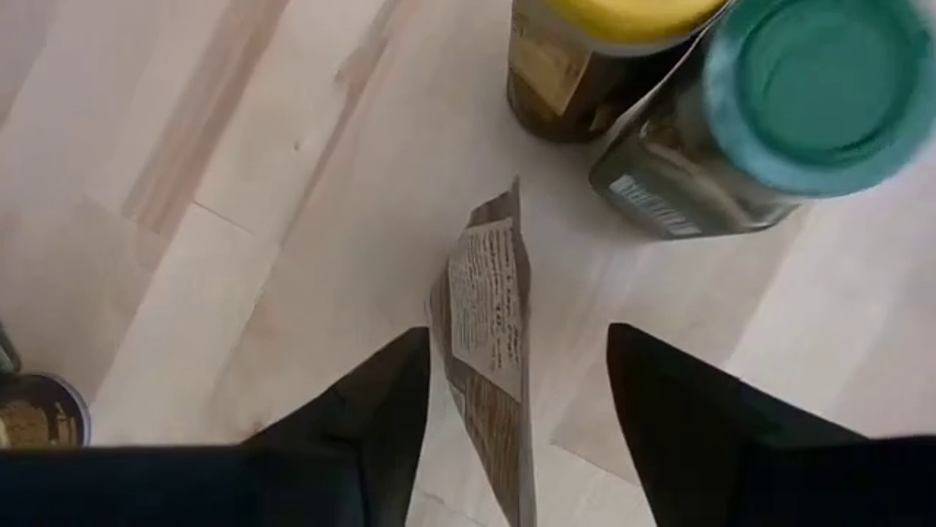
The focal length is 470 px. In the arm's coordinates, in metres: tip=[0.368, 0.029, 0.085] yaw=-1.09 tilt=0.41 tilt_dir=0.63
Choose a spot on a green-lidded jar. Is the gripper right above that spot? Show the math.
Green-lidded jar: pixel (784, 122)
Going straight down, the gripper lands at: (514, 346)
Gap right in the image ≈ 0.050 m
Gap up in the image ≈ 0.045 m
Image right, in the arm's axes = (cos(yaw), sin(yaw)) = (cos(-1.09), sin(-1.09)) = (0.462, -0.887)
Image up, in the arm's axes = (-sin(yaw), cos(yaw)) = (0.887, 0.462)
Move = gap right · image right + gap up · image up = 0.050 · (0.462, -0.887) + 0.045 · (0.887, 0.462) = (0.063, -0.024) m
New position = tip + move = (0.368, 0.029) + (0.063, -0.024) = (0.431, 0.005) m
Length of the move = √(0.063² + (-0.024)²) = 0.067 m
Lined up (within 0.02 m)? 0.067 ≥ 0.02, so no
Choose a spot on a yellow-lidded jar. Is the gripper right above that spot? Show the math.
Yellow-lidded jar: pixel (595, 49)
Going straight down, the gripper lands at: (514, 346)
Gap right in the image ≈ 0.017 m
Gap up in the image ≈ 0.065 m
Image right, in the arm's axes = (cos(yaw), sin(yaw)) = (cos(-1.09), sin(-1.09)) = (0.462, -0.887)
Image up, in the arm's axes = (-sin(yaw), cos(yaw)) = (0.887, 0.462)
Move = gap right · image right + gap up · image up = 0.017 · (0.462, -0.887) + 0.065 · (0.887, 0.462) = (0.066, 0.015) m
New position = tip + move = (0.368, 0.029) + (0.066, 0.015) = (0.434, 0.044) m
Length of the move = √(0.066² + 0.015²) = 0.068 m
Lined up (within 0.02 m)? 0.068 ≥ 0.02, so no
